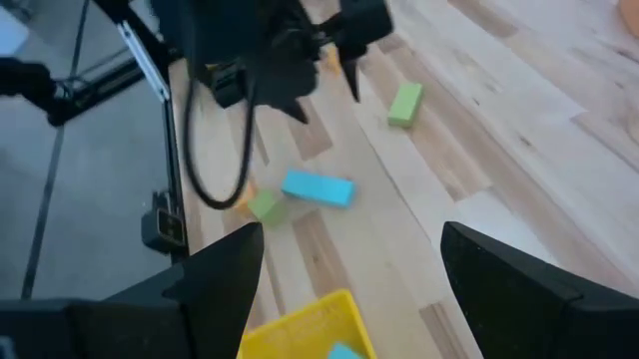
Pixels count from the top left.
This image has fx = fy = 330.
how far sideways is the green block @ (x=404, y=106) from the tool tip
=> Right 3.6 inches.
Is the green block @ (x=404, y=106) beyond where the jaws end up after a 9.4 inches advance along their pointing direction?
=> Yes.
